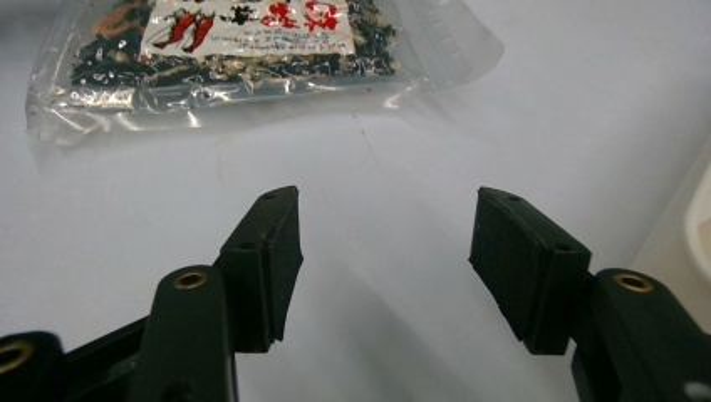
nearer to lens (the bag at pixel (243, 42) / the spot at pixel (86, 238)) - the spot at pixel (86, 238)
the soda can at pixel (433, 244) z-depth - not in this picture
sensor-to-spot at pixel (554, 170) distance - 18.4 centimeters
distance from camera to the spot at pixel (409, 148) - 19.3 centimeters
